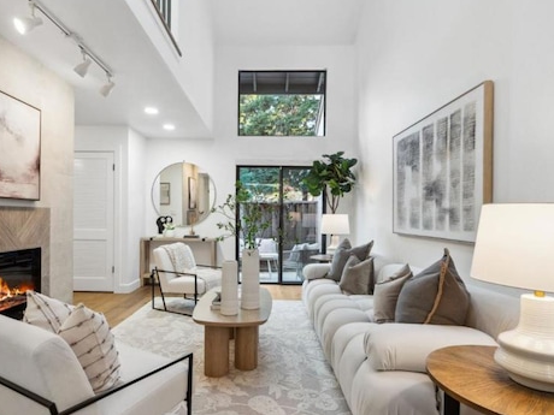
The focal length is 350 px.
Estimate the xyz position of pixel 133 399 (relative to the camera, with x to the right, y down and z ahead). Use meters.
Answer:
(-0.62, 0.82, 1.44)

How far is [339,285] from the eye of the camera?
12.2 feet

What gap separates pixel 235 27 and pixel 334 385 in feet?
18.5

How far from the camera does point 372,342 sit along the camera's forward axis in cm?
175

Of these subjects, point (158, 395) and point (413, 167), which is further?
point (413, 167)

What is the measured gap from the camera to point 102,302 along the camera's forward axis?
4.56m

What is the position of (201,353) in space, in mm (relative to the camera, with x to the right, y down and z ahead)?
(-662, 1275, 2990)

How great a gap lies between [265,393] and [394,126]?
10.4 ft

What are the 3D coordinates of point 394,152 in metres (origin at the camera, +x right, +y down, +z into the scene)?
(1.30, -0.61, 4.06)

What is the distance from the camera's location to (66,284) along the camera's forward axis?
352 cm

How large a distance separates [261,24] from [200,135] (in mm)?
2077

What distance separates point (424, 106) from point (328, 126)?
297 cm

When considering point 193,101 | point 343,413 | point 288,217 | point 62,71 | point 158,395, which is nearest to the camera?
point 158,395

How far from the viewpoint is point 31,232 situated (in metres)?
2.99

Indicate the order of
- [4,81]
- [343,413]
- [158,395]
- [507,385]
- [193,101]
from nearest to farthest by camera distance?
[507,385]
[158,395]
[343,413]
[4,81]
[193,101]

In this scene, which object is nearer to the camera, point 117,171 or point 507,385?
point 507,385

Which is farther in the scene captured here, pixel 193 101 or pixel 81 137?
pixel 81 137

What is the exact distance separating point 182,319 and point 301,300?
179 cm

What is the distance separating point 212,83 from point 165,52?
297 cm

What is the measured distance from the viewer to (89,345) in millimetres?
1352

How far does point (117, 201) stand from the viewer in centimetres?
521

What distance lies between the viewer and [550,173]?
1.87m

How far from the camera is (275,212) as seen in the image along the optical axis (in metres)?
6.19
